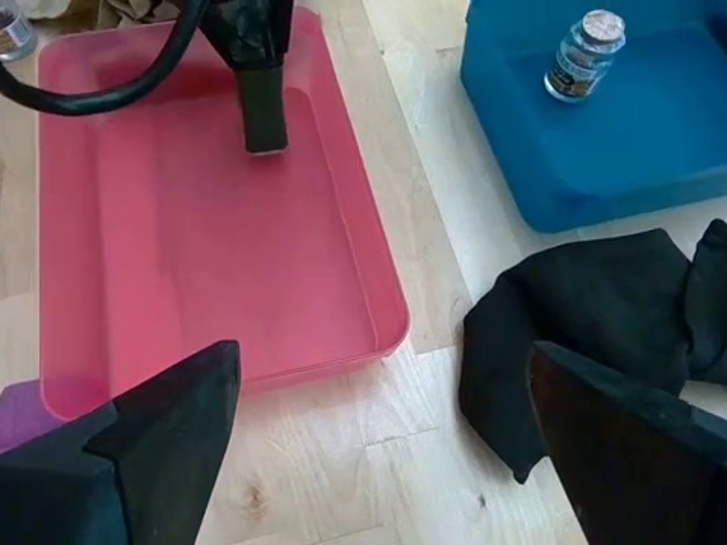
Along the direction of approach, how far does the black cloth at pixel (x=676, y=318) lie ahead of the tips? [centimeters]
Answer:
15.2
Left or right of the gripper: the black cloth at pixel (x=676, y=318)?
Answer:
right
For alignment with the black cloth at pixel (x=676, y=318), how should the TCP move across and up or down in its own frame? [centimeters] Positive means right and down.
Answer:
(18.0, 6.3)
